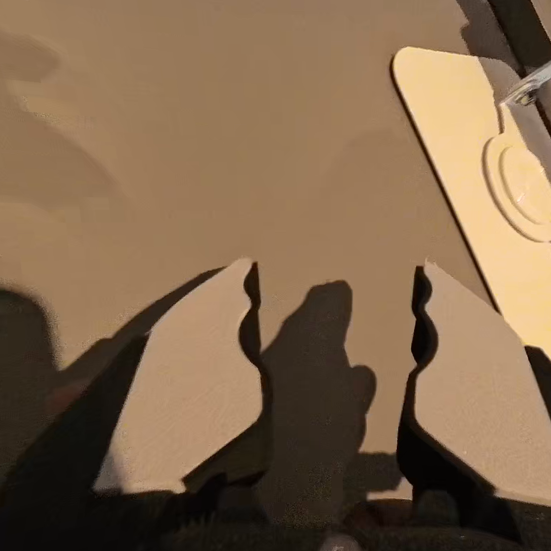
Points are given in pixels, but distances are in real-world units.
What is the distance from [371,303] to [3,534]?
14.8 cm

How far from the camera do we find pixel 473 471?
2.33 inches

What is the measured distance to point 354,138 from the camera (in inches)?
8.26

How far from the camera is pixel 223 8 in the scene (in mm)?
201

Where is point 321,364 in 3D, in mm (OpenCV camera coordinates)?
(21, 38, 159)

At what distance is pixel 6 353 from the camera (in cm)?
12.4

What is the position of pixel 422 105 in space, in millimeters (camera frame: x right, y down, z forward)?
(97, -110, 241)

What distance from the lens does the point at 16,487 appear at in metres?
0.066

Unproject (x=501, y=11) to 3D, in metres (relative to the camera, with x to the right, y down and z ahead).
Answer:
(0.219, -0.253, 0.347)

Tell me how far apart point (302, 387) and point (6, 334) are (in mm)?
96

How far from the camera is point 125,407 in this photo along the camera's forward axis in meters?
0.079

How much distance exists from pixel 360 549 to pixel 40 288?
4.76 inches

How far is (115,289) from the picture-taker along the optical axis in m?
0.140

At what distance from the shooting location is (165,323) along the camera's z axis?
0.100 metres

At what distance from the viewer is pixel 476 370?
0.078m
